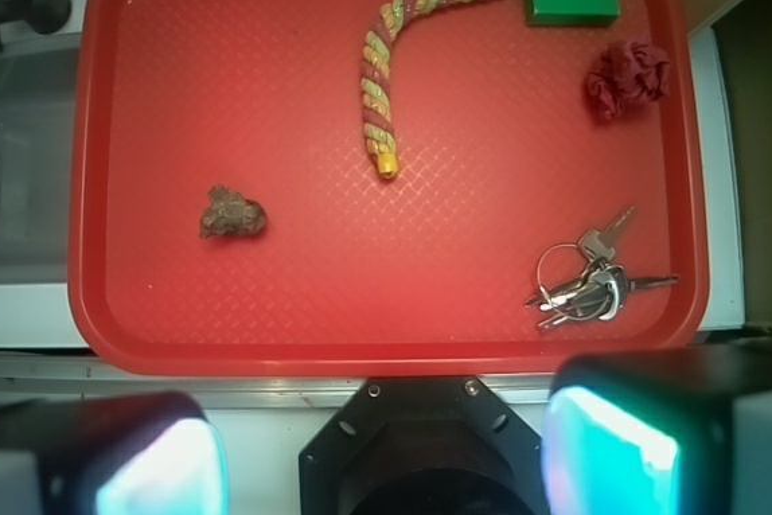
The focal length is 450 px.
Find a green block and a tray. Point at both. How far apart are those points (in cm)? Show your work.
Green block: at (570, 0), depth ≈ 28.9 cm
Tray: at (225, 96), depth ≈ 29.0 cm
Offset across the image ≈ 24.1 cm
Depth offset = 29.0 − 28.9 = 0.1 cm
Straight-line distance = √(offset across the image² + depth offset²) = √(24.1² + 0.1²) = 24.1 cm
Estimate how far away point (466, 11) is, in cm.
30.0
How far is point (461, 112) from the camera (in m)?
0.29
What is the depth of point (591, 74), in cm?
29.1
